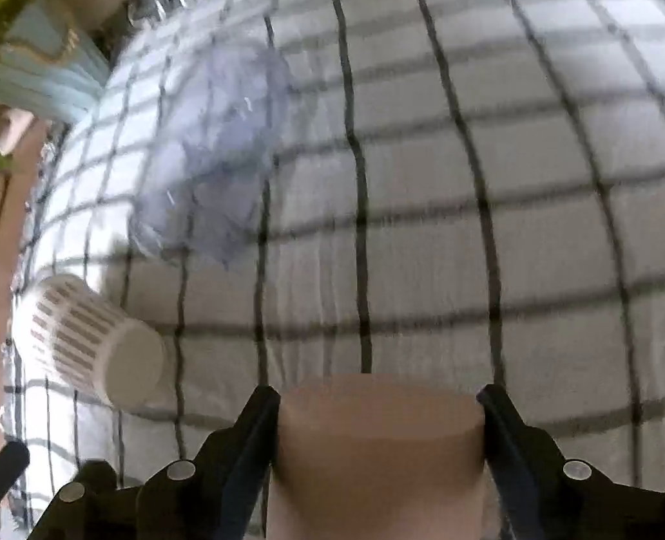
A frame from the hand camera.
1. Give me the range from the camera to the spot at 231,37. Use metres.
around 0.302 meters
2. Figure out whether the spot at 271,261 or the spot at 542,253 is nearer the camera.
the spot at 542,253
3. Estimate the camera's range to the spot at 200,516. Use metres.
around 0.065 meters
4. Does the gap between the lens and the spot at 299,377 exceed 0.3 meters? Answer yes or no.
no
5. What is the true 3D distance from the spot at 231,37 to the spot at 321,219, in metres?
around 0.225 meters
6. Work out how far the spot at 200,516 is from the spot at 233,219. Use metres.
around 0.183 meters
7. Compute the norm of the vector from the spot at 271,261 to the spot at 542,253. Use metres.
around 0.134 meters
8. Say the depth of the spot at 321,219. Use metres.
around 0.204 meters
